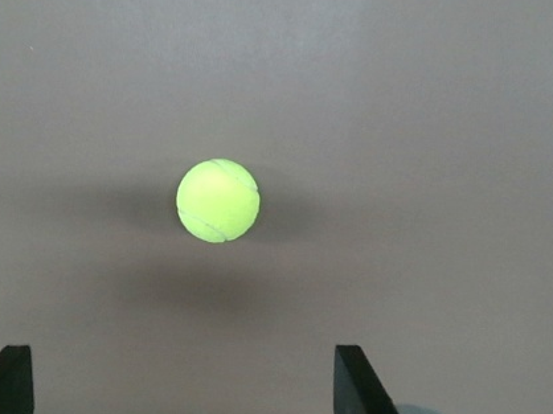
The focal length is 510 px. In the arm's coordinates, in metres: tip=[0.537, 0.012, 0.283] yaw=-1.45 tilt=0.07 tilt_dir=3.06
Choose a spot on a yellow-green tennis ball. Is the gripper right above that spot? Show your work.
Yellow-green tennis ball: at (217, 193)
Going straight down, the gripper lands at: (208, 193)
Error right in the picture ≈ 0.007 m
Error up in the picture ≈ 0.000 m
Picture right, in the arm's axes = (cos(yaw), sin(yaw)) = (cos(-1.45), sin(-1.45)) = (0.121, -0.993)
Picture up, in the arm's axes = (-sin(yaw), cos(yaw)) = (0.993, 0.121)
Move = error right × picture right + error up × picture up = 0.007 × (0.121, -0.993) + 0.000 × (0.993, 0.121) = (0.001, -0.007) m
Target = tip + move = (0.537, 0.012) + (0.001, -0.007) = (0.538, 0.005) m
Length of the move = √(0.001² + (-0.007)²) = 0.007 m
Lined up (within 0.02 m)? 0.007 < 0.02, so yes
